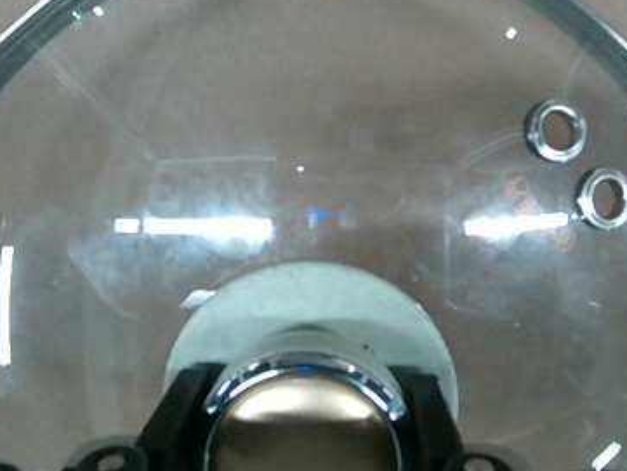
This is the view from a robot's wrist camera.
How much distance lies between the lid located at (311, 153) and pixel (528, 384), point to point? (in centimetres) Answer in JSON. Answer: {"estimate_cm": 10.6}
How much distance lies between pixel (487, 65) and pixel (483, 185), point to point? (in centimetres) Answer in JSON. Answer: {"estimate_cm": 3.8}
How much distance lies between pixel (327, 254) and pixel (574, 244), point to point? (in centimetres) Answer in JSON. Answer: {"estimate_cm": 8.0}
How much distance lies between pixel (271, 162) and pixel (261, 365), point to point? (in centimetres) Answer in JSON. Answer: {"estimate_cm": 9.9}
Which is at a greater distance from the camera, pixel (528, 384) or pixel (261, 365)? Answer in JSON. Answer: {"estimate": "pixel (528, 384)"}
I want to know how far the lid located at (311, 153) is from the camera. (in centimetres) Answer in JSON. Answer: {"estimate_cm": 21.8}
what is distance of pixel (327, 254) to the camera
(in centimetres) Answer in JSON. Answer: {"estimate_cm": 22.0}
